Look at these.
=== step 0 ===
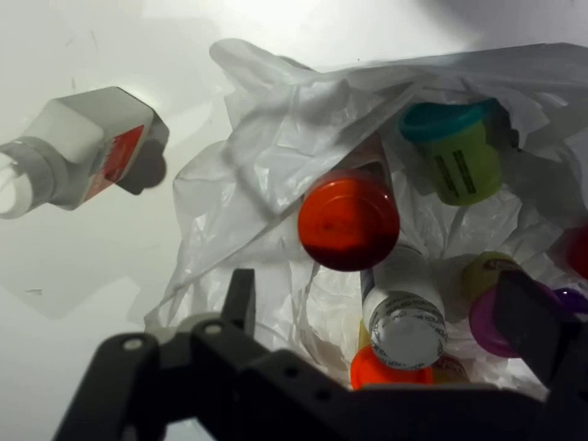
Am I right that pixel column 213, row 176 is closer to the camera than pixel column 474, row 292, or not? Yes
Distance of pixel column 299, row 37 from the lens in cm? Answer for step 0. About 26.6 centimeters
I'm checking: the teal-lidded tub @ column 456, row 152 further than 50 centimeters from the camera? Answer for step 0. No
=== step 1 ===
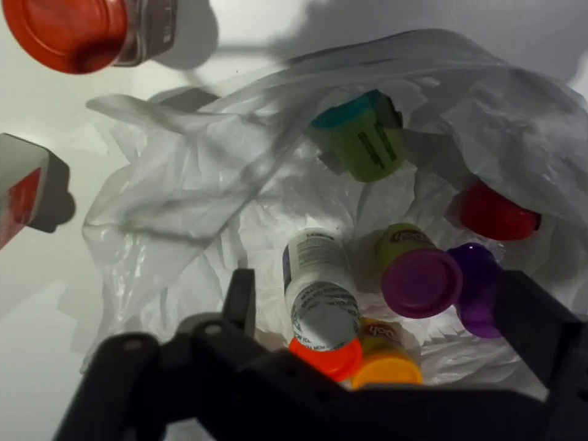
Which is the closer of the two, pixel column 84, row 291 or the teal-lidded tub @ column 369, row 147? The teal-lidded tub @ column 369, row 147
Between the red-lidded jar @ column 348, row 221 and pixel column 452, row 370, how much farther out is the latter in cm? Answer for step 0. About 12.7 centimeters
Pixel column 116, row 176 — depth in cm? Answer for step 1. About 25.0 centimeters
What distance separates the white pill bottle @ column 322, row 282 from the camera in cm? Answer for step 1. About 26.5 centimeters
